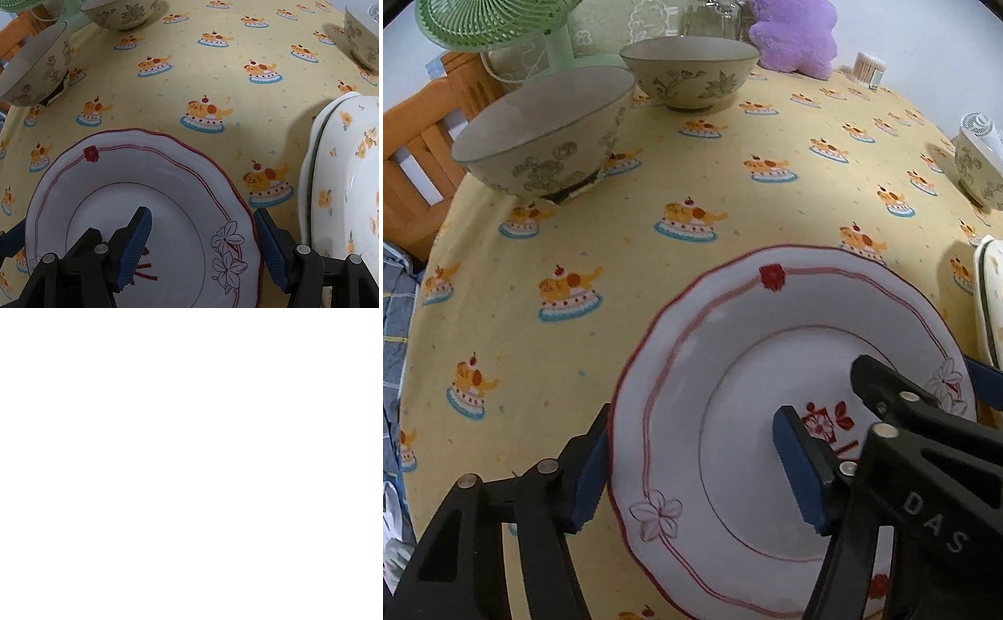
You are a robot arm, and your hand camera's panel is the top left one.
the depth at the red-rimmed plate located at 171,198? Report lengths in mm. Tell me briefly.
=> Around 125 millimetres.
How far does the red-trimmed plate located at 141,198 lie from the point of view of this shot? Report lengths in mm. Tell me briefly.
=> Roughly 132 millimetres from the viewpoint.
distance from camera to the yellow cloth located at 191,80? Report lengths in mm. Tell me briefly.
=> Somewhere near 179 millimetres.
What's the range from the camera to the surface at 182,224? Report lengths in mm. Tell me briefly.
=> Close to 122 millimetres.
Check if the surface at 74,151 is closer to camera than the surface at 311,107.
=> yes
